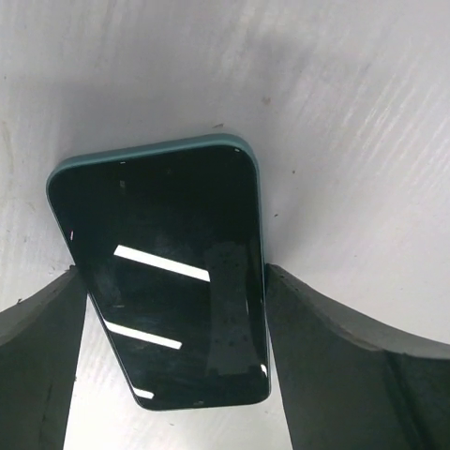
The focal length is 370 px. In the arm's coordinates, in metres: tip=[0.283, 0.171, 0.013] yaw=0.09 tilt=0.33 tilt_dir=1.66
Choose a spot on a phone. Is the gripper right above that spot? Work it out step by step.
Phone: pixel (169, 281)
Where the gripper would land: (175, 273)
Error right in the image ≈ -0.003 m
Error up in the image ≈ 0.000 m
Image right, in the arm's axes = (cos(yaw), sin(yaw)) = (cos(0.09), sin(0.09)) = (0.996, 0.090)
Image up, in the arm's axes = (-sin(yaw), cos(yaw)) = (-0.090, 0.996)
Move = error right * image right + error up * image up = -0.003 * (0.996, 0.090) + 0.000 * (-0.090, 0.996) = (-0.003, 0.000) m
Target = tip + move = (0.283, 0.171) + (-0.003, 0.000) = (0.280, 0.171) m
Length of the move = sqrt((-0.003)^2 + 0.000^2) = 0.003 m
Lined up (within 0.02 m)? 0.003 < 0.02, so yes
